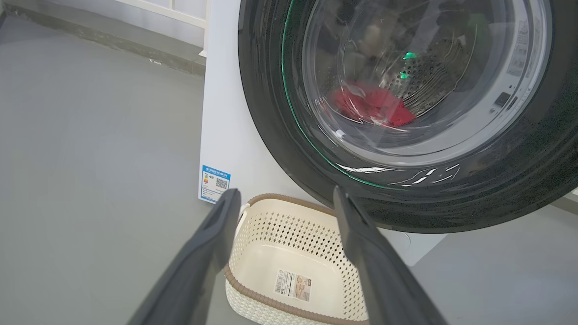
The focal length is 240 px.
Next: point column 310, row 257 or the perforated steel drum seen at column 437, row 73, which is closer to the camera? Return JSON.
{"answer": "perforated steel drum seen at column 437, row 73"}
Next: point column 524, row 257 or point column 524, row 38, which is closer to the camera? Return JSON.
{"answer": "point column 524, row 38"}
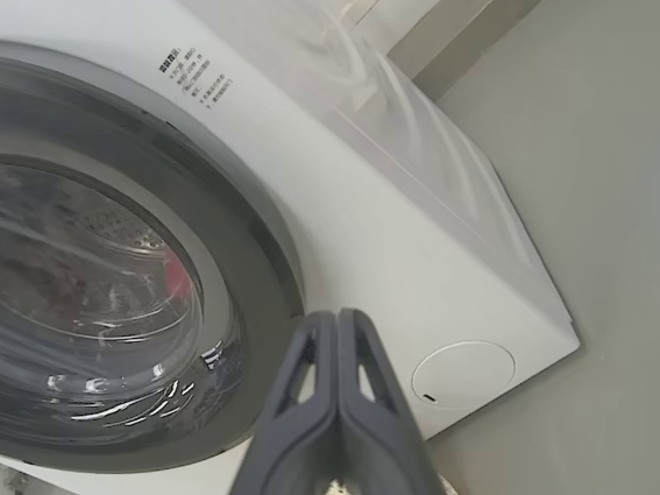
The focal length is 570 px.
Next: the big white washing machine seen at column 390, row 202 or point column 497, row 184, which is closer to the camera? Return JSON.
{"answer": "big white washing machine seen at column 390, row 202"}
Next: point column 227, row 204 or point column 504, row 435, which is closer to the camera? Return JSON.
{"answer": "point column 227, row 204"}
